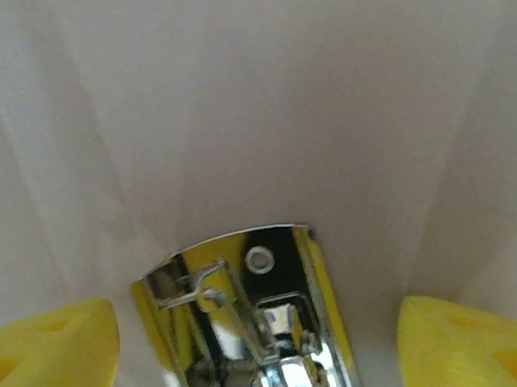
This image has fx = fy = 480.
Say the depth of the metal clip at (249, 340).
That's 3.9 inches.
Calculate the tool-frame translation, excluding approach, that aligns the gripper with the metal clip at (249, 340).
Just 0.1 inches to the left and 0.3 inches down.
